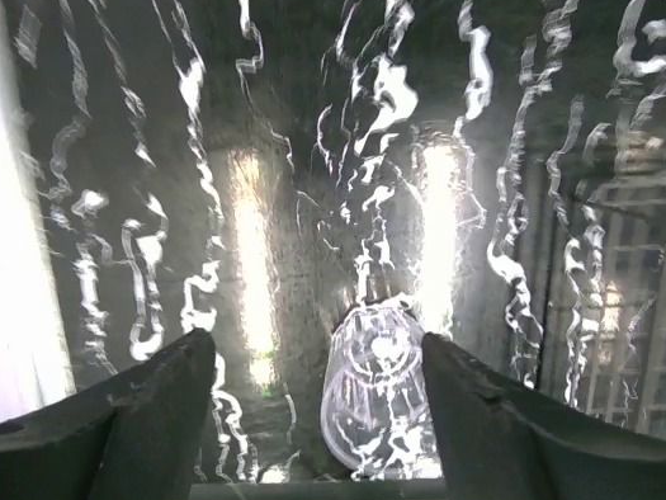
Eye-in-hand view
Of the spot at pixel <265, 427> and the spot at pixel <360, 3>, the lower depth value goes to the spot at pixel <360, 3>.
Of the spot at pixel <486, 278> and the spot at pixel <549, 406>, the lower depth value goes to the spot at pixel <549, 406>.
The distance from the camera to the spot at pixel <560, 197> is 333 millimeters.
